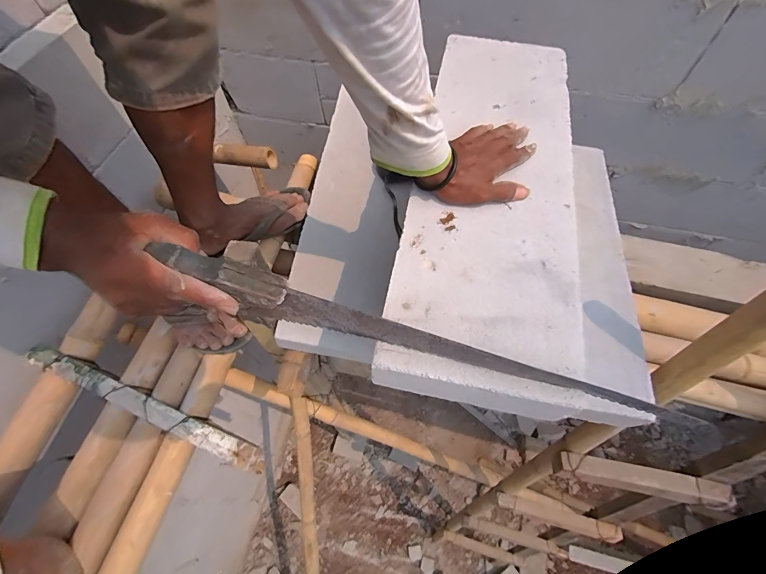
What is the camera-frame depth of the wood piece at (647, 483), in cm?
78.6
